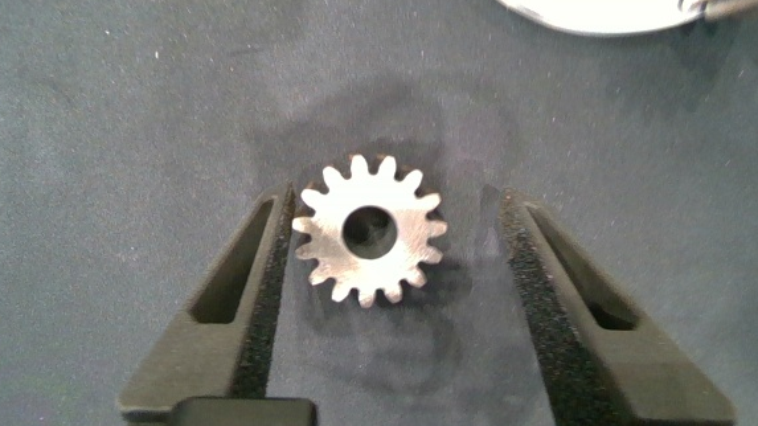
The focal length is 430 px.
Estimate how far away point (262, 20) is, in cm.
13.1
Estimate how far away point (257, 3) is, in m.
0.130
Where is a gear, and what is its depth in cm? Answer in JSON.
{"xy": [368, 226], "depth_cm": 13.3}
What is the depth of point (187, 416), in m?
0.062
